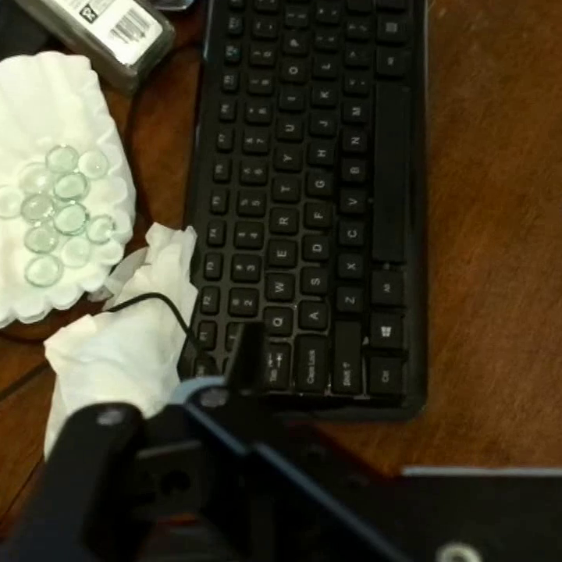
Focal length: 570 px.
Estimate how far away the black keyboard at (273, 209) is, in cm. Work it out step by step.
True size ≈ 13.4 cm
Opposite edges: (187, 209), (425, 209)
Size in pixels = 425 - 187 = 238 px
Depth = focal length × true size / size in pixels = 570 × 13.4 / 238 = 32.1 cm
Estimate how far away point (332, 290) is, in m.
0.31
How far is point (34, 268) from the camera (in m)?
0.31
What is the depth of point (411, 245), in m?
0.32
